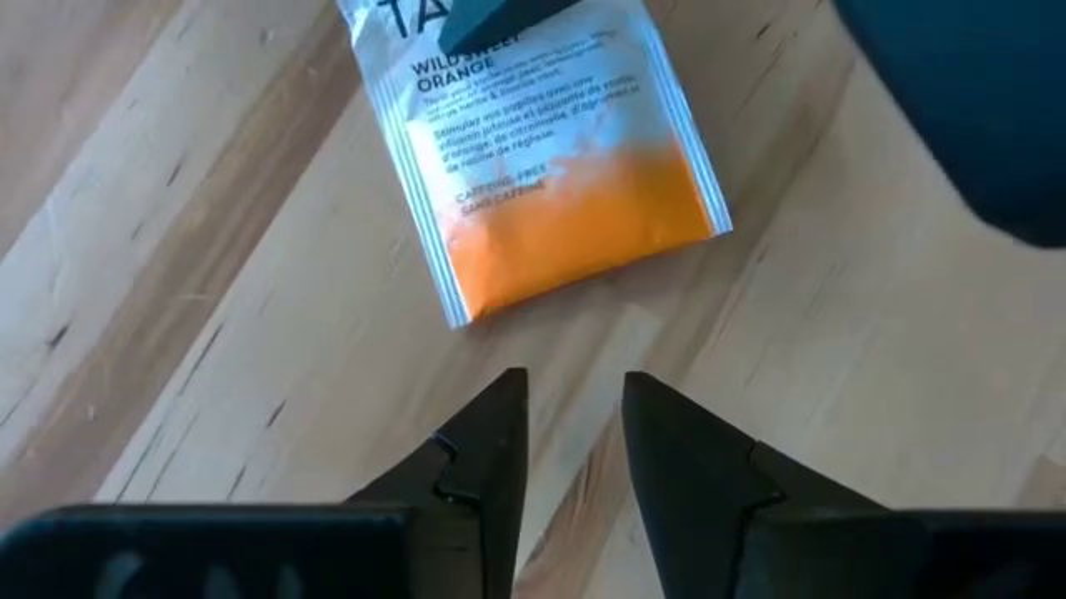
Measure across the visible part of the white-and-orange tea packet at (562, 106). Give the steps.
True size: about 6.4 cm
Edge pixels: (393, 166), (671, 68)
Size in pixels = sqrt((671 - 393)^2 + (166 - 68)^2) = 295 px
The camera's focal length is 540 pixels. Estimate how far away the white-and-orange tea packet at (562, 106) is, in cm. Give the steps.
Distance = focal length * true size / size in pixels = 540 * 6.4 / 295 = 11.7 cm
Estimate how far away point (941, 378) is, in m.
0.129
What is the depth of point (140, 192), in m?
0.119
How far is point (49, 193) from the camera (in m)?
0.117
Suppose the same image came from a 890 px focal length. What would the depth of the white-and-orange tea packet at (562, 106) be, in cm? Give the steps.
Distance = focal length * true size / size in pixels = 890 * 6.4 / 295 = 19.3 cm
